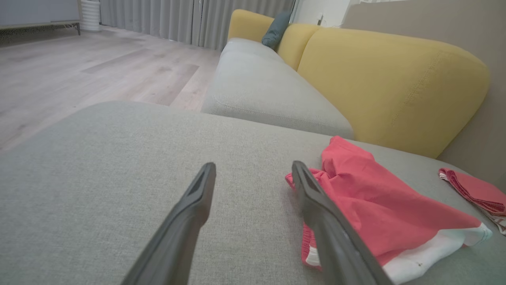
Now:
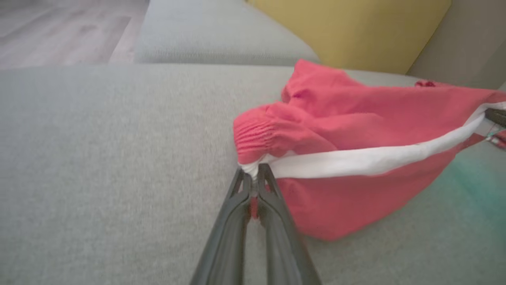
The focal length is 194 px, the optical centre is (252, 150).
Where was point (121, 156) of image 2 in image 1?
hidden
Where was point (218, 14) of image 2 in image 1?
[273, 82]
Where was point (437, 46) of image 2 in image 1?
[469, 137]
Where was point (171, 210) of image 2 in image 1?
[233, 225]
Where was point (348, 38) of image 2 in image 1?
[381, 118]
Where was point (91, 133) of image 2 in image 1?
[187, 162]
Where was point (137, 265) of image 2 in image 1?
[210, 253]
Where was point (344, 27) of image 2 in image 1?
[379, 109]
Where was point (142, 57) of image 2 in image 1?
[211, 107]
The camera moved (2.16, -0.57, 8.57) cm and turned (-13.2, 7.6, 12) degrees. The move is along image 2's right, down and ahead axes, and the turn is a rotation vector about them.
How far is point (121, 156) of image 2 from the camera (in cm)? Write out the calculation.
Match in image 1: hidden, so can't triangulate
Depth ≈ 16.7 cm
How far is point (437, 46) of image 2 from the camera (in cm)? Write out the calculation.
Match in image 1: (469, 137)
Lens distortion: too large to triangulate
Depth ≈ 61.6 cm
